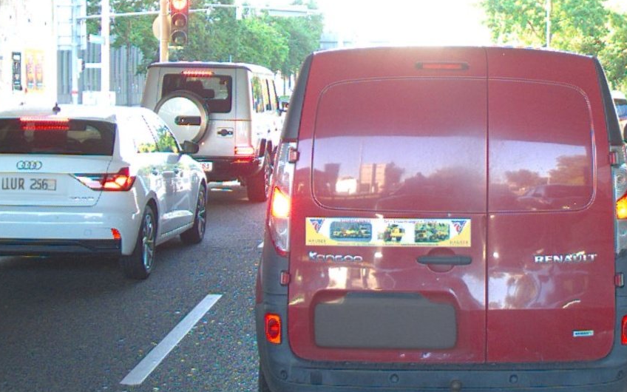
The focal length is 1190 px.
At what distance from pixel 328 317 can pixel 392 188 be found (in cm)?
58

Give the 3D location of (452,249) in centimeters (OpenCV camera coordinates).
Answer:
(59, 22, 507)

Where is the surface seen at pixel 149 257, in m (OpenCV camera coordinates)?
(-1.37, 0.49, 10.39)

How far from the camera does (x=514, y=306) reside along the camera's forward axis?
16.5ft

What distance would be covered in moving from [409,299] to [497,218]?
1.63 ft

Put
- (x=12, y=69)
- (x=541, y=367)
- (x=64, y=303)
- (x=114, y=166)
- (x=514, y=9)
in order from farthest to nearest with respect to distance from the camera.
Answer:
(x=514, y=9) > (x=12, y=69) > (x=114, y=166) > (x=64, y=303) > (x=541, y=367)

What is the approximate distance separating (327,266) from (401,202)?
1.33 feet

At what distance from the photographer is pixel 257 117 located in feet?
57.5

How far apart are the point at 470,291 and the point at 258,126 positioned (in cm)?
1249

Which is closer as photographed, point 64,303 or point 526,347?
point 526,347

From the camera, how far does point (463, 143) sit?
5024mm

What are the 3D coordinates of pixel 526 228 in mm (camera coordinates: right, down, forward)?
(903, 133, 5043)

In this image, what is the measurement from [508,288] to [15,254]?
5839mm

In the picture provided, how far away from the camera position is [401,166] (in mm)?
5066

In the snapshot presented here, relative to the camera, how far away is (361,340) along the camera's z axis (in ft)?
16.7

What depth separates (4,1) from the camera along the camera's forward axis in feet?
59.5

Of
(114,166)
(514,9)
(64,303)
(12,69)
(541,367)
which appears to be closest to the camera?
(541,367)

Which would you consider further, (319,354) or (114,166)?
(114,166)

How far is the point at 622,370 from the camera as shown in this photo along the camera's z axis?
5.01m

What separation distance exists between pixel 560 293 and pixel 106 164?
575 cm

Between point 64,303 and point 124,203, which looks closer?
point 64,303

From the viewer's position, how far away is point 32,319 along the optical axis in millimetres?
8761

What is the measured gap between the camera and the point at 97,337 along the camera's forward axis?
809 cm
